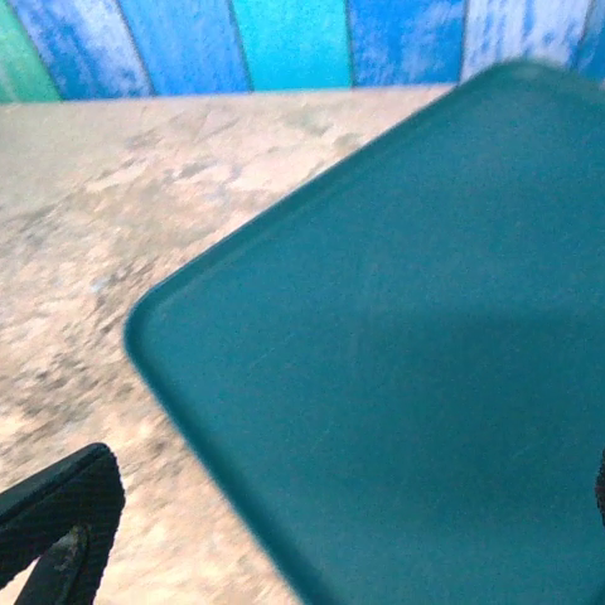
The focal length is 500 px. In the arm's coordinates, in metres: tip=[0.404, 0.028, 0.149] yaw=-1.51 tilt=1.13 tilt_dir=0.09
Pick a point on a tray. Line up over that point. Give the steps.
Tray: pixel (402, 366)
Where the gripper would land: (383, 573)
Offset right in the picture ≈ 0.014 m
Offset up in the picture ≈ 0.096 m
Picture right, in the arm's axes = (cos(yaw), sin(yaw)) = (cos(-1.51), sin(-1.51)) = (0.061, -0.998)
Picture up, in the arm's axes = (-sin(yaw), cos(yaw)) = (0.998, 0.061)
Move = offset right · picture right + offset up · picture up = 0.014 · (0.061, -0.998) + 0.096 · (0.998, 0.061) = (0.097, -0.008) m
New position = tip + move = (0.404, 0.028) + (0.097, -0.008) = (0.501, 0.020) m
Length of the move = √(0.097² + (-0.008)²) = 0.097 m
Lined up to begin with (within 0.02 m)? 0.097 ≥ 0.02, so no
